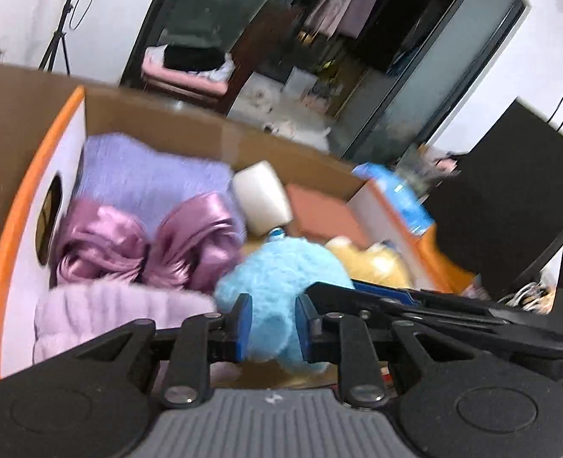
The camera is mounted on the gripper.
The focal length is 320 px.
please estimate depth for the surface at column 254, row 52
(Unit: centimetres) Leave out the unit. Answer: 124.5
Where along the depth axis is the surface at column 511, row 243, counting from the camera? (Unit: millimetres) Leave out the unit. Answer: 427
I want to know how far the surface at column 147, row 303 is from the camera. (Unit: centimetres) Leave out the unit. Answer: 14.5
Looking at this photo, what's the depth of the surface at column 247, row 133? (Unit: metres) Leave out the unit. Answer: 0.285
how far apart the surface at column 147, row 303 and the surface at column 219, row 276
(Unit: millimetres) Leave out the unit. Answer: 49
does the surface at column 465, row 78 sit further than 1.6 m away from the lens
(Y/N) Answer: Y
